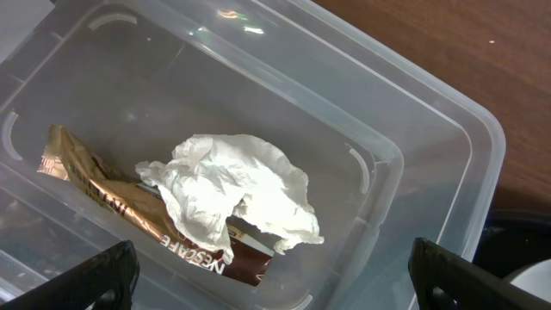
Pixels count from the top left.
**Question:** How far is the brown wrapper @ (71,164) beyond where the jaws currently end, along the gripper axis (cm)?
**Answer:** I'd say 9.4 cm.

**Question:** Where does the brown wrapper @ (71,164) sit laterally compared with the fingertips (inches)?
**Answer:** Estimate: 5.4 in left.

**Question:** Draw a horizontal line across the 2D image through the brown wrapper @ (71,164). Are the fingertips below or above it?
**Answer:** The fingertips appear below the brown wrapper @ (71,164) in the 2D image.

